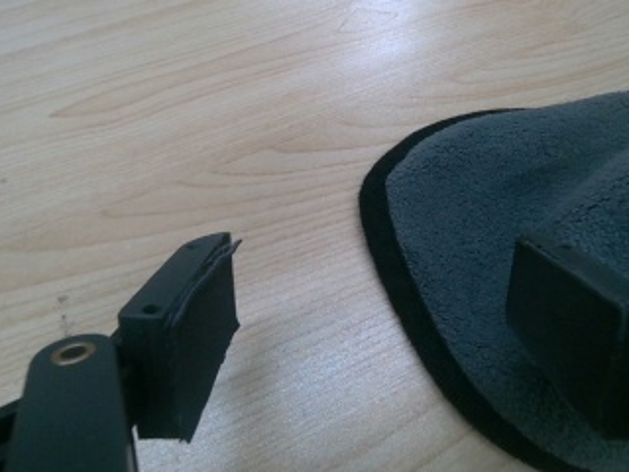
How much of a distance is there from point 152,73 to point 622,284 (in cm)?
18.2

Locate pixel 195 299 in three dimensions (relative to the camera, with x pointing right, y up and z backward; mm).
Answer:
(-19, -10, -69)

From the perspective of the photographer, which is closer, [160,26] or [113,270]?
[113,270]

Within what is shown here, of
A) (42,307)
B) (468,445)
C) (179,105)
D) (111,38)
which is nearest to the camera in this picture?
(468,445)

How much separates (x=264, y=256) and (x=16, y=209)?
0.089 m

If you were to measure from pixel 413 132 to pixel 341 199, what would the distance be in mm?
41

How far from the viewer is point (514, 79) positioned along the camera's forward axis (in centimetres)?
17.9

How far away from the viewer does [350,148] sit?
0.531ft

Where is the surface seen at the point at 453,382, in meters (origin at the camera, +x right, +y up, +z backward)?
(0.039, -0.041, -0.119)

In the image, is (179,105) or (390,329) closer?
(390,329)

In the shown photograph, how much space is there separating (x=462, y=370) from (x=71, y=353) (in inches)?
3.87

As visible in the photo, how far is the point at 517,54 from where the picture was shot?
0.187 m

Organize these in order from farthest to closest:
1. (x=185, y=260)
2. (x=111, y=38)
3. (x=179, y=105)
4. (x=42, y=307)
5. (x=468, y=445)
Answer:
(x=111, y=38), (x=179, y=105), (x=42, y=307), (x=468, y=445), (x=185, y=260)

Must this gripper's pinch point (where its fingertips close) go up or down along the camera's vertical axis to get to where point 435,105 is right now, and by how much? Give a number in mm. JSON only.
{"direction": "up", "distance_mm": 61}

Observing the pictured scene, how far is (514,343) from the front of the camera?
0.363 feet

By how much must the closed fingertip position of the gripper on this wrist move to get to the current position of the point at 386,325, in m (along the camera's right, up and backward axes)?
(0.009, -0.020, -0.016)

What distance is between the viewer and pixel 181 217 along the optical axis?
14.8 centimetres

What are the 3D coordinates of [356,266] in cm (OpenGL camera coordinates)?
(1.4, -1.0, -13.8)

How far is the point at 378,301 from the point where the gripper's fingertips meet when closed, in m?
0.024

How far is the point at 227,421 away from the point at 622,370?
93 millimetres

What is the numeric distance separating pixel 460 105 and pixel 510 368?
0.349ft

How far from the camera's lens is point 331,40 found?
19.2cm

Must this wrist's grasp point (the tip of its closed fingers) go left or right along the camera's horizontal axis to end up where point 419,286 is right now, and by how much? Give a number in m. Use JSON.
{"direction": "right", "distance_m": 0.019}

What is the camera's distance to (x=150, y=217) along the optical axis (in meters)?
0.148

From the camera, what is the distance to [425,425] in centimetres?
11.5

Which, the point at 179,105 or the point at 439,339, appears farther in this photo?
the point at 179,105

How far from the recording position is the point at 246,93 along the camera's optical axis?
0.176 meters
